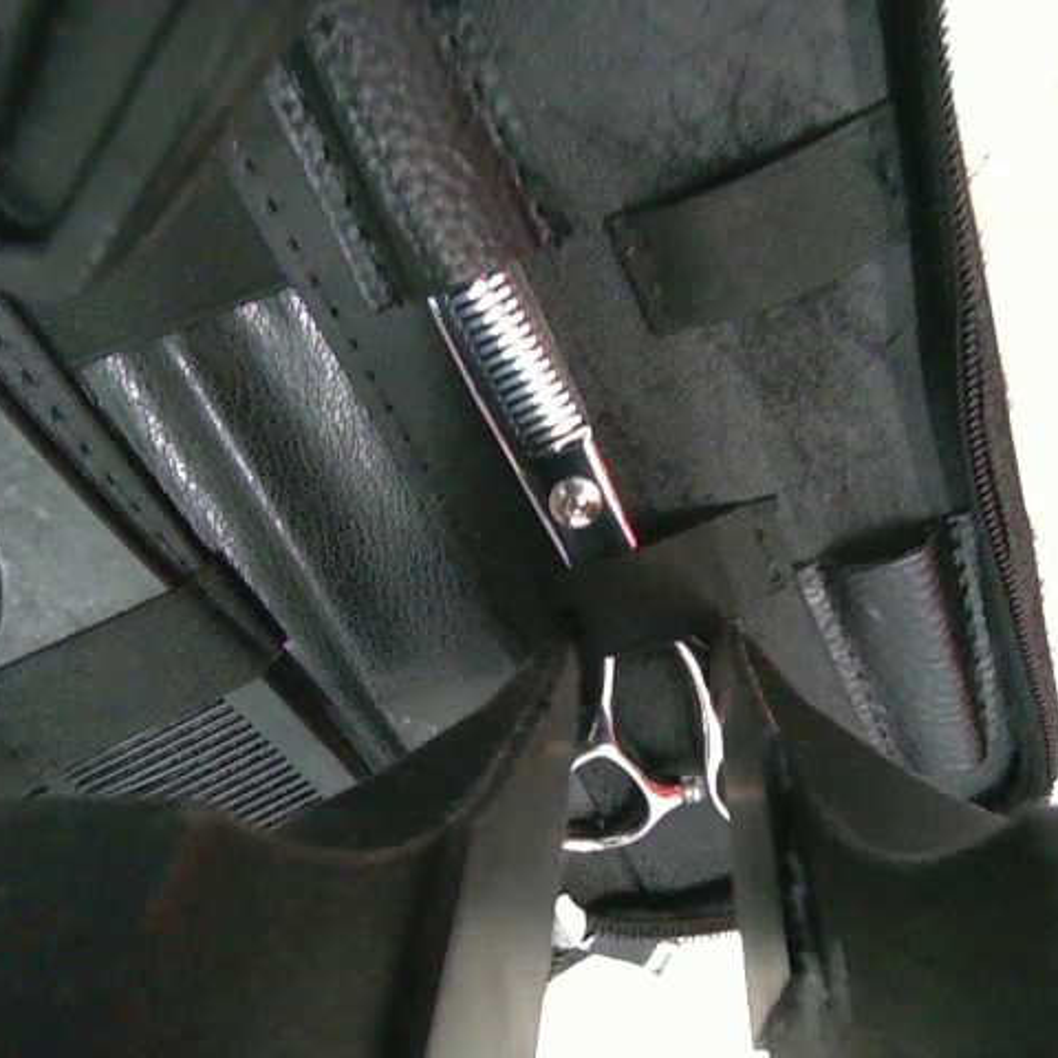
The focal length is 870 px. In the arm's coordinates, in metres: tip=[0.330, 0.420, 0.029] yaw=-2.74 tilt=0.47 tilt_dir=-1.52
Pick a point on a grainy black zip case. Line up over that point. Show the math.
Grainy black zip case: pixel (790, 133)
Where the gripper would land: (649, 649)
Error right in the picture ≈ 0.019 m
Error up in the picture ≈ 0.081 m
Picture right, in the arm's axes = (cos(yaw), sin(yaw)) = (cos(-2.74), sin(-2.74)) = (-0.920, -0.391)
Picture up, in the arm's axes = (-sin(yaw), cos(yaw)) = (0.391, -0.920)
Move = error right × picture right + error up × picture up = 0.019 × (-0.920, -0.391) + 0.081 × (0.391, -0.920) = (0.014, -0.082) m
Target = tip + move = (0.330, 0.420) + (0.014, -0.082) = (0.344, 0.338) m
Distance to move = √(0.014² + (-0.082)²) = 0.083 m
Lined up to begin with (within 0.02 m)? 0.083 ≥ 0.02, so no
